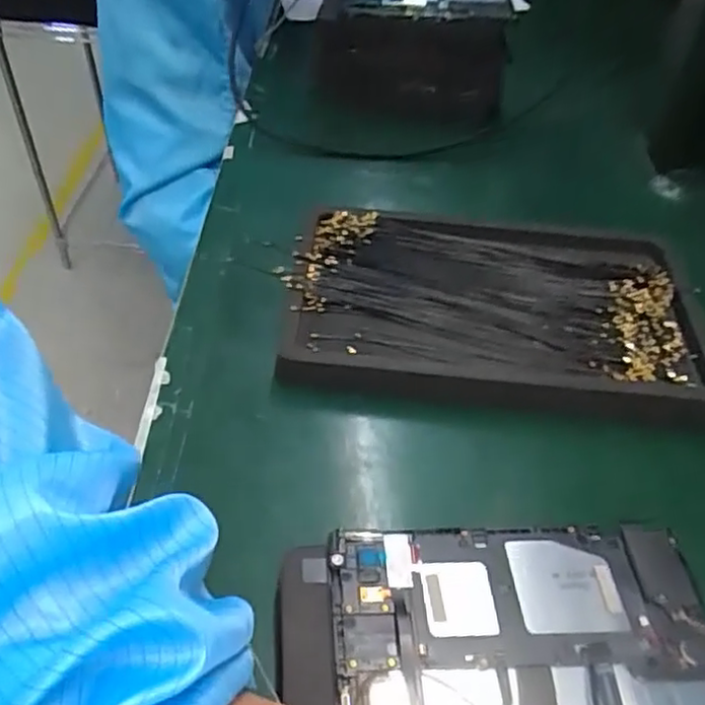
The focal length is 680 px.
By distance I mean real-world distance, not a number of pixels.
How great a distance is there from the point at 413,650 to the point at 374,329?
19.7 cm

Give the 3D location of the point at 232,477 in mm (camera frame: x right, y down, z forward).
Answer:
(-61, 63, 339)

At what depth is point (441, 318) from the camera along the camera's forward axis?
1.376 feet

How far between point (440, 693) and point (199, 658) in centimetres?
11.2

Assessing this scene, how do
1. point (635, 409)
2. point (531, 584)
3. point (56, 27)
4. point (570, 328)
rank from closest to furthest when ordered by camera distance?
point (531, 584)
point (635, 409)
point (570, 328)
point (56, 27)

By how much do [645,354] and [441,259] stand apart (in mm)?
137

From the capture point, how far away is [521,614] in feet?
0.898

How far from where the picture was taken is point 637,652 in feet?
0.870

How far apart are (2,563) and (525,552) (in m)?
0.206

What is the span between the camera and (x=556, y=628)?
0.889 ft

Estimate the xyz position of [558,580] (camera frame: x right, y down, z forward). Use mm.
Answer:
(85, 95, 287)

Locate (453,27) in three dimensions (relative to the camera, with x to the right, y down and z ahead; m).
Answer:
(0.085, -0.276, 0.602)

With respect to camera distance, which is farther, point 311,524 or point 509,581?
point 311,524

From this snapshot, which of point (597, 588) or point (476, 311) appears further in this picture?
point (476, 311)

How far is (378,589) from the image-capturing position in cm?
27.6

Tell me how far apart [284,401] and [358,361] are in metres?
0.047

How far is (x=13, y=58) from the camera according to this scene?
4.406 ft

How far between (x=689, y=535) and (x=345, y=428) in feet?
0.569

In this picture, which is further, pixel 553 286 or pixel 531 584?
pixel 553 286

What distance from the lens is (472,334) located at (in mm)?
411

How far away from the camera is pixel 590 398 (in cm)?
37.9

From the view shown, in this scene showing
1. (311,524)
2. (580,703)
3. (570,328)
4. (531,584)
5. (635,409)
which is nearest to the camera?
(580,703)

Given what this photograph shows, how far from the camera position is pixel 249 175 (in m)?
0.569
